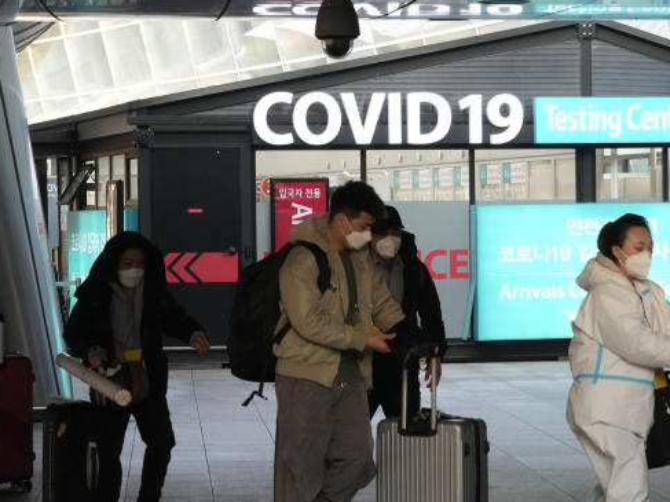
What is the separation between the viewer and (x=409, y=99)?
21734 mm

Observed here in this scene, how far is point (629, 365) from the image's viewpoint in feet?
24.4

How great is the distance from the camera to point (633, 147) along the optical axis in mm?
22421

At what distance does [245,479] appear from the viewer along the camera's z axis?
11587 mm

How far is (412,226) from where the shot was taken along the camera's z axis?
21.8 meters

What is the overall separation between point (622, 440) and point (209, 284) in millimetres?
14377

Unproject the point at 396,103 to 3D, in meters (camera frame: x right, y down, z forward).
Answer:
(0.77, -1.83, 21.73)

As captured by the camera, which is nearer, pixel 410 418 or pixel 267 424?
pixel 410 418

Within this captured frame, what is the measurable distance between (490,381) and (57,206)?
365 inches

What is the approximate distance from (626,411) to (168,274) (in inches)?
558

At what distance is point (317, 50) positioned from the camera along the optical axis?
24.2 m

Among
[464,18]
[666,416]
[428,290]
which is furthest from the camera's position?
[464,18]

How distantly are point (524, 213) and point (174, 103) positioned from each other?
458 cm

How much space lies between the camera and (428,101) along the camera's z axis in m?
21.9

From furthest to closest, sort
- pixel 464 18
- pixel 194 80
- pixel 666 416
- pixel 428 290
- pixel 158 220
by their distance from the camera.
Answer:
pixel 194 80 > pixel 158 220 > pixel 464 18 > pixel 428 290 > pixel 666 416

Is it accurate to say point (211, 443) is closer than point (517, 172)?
Yes

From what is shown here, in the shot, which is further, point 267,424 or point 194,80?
point 194,80

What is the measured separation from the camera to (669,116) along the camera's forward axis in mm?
22135

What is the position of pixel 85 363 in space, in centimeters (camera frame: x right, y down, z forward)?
(-138, 62, 958)

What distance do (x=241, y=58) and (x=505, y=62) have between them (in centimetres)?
496

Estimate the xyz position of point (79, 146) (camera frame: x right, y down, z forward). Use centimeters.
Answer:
(-361, -148, 2454)

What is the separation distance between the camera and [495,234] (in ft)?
71.6

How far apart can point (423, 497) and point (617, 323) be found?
1.45 m
